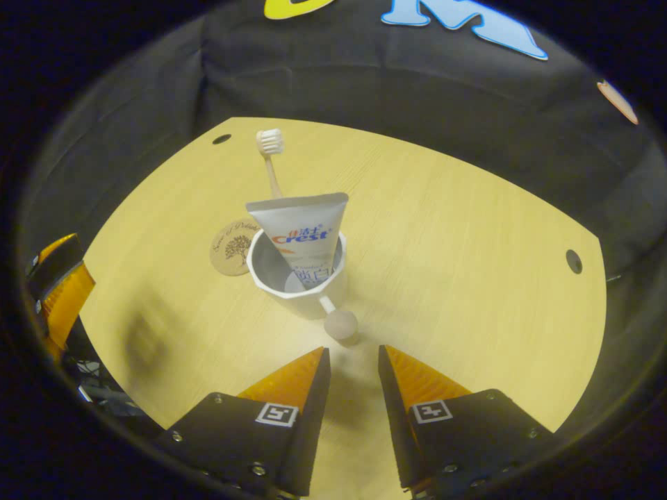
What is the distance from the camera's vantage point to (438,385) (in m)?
0.08

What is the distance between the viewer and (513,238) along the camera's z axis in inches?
10.99

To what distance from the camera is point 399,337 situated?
0.22 metres

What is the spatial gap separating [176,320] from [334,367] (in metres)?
0.23

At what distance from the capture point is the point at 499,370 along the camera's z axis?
174 millimetres

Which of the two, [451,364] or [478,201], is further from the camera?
[478,201]

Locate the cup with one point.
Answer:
(298, 285)

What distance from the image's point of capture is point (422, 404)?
6.2 cm

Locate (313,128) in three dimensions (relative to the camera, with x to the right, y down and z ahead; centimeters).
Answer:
(-6.0, -35.2, 49.2)

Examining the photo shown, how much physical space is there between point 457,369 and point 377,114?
62.5cm

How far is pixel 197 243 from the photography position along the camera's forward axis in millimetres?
310

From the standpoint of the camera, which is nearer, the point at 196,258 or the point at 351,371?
the point at 351,371

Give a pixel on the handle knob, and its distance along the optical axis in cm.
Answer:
[340, 323], 13.5 cm

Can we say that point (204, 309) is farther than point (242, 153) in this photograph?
No

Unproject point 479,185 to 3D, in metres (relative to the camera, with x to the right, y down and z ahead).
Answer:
(0.284, -0.150, 0.354)

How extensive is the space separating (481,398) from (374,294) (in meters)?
0.20

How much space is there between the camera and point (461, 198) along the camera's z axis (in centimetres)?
33.3

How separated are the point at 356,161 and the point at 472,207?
234 mm

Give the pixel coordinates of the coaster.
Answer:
[232, 245]

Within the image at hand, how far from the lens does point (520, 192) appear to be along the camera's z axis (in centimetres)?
34.5
